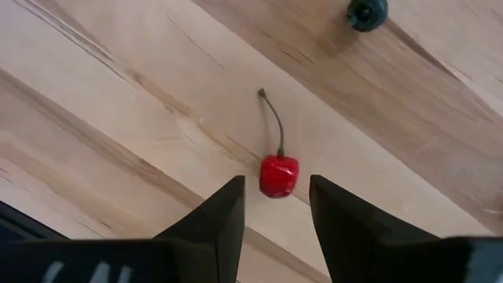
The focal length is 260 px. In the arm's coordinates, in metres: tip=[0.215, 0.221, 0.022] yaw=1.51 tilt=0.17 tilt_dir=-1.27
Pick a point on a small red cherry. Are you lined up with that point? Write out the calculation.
Small red cherry: pixel (280, 165)
Where the gripper would land: (284, 161)
Offset right in the image ≈ -0.002 m
Offset up in the image ≈ -0.001 m
Image right, in the arm's axes = (cos(yaw), sin(yaw)) = (cos(1.51), sin(1.51)) = (0.061, 0.998)
Image up, in the arm's axes = (-sin(yaw), cos(yaw)) = (-0.998, 0.061)
Move = offset right × image right + offset up × image up = -0.002 × (0.061, 0.998) + (-0.001) × (-0.998, 0.061) = (0.001, -0.002) m
Goal = tip + move = (0.215, 0.221) + (0.001, -0.002) = (0.216, 0.219) m
Length of the move = √(0.001² + (-0.002)²) = 0.002 m
Lined up (within 0.02 m)? 0.002 < 0.02, so yes
